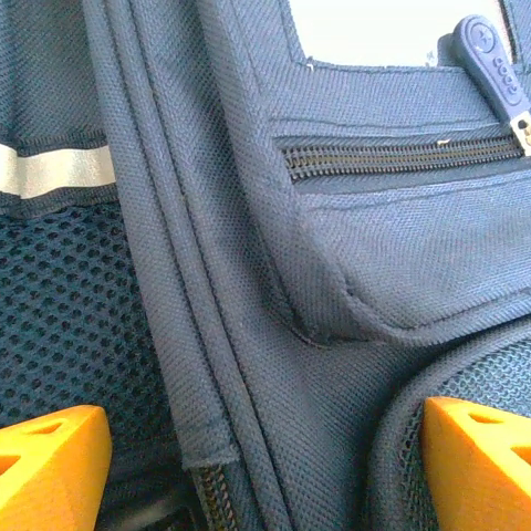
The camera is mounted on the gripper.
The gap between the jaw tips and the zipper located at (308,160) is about 59 millimetres.
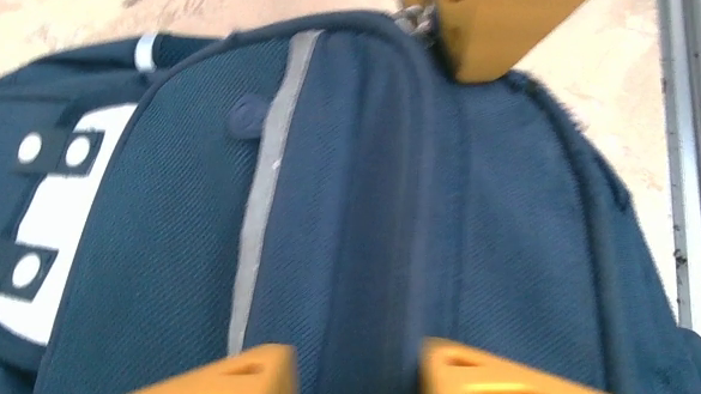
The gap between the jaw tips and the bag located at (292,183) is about 46 millimetres.
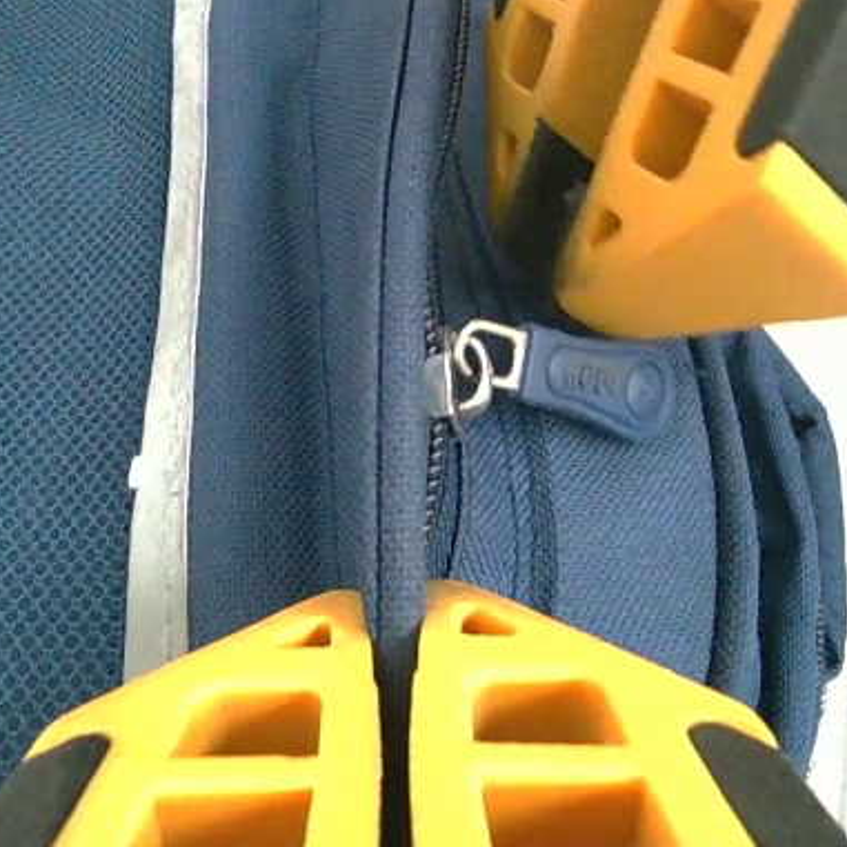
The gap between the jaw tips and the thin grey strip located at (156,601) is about 38 millimetres.
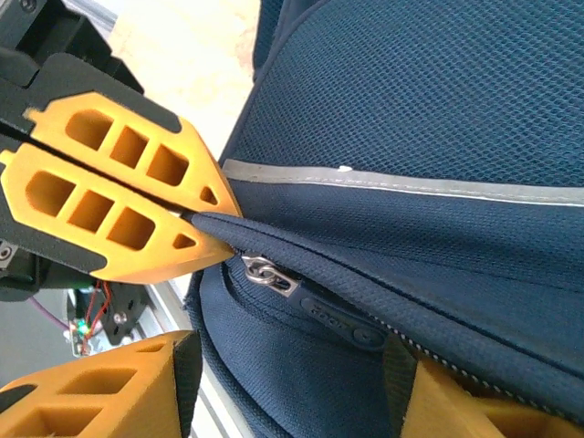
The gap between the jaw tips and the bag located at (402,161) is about 62 millimetres.
